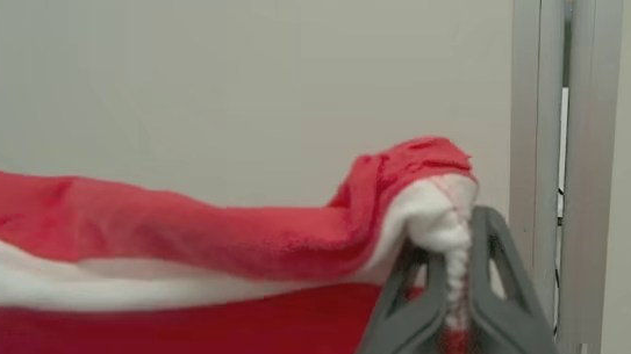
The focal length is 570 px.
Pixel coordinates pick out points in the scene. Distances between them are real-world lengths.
Quick check: how far is pixel (459, 89) from pixel (586, 245)?
A straight line from pixel (459, 89) to pixel (586, 245) would be 14.5 centimetres long.
Does pixel (608, 153) appear deeper in the image than pixel (316, 139)? Yes or no?
no
How far away does pixel (546, 199) sit from the point where this was shot?
The camera is separated from pixel (546, 199) by 39.0 centimetres.
Please tell me the depth of pixel (586, 245) as seen from the camera.
Seen from the camera, pixel (586, 245) lies at a depth of 38.5 centimetres.
How much distance separates the camera from pixel (66, 107)?
The picture puts pixel (66, 107) at a depth of 55.2 centimetres.
Range to pixel (459, 89)?
From where the picture was taken, pixel (459, 89) is about 39.5 centimetres away.
Give me the range from the camera to pixel (549, 24).
Pixel (549, 24) lies at roughly 36.0 centimetres from the camera.
In the actual world, pixel (546, 199) is how far from pixel (66, 107)?
Straight-line distance, pixel (546, 199) to pixel (66, 107): 41.7 centimetres.
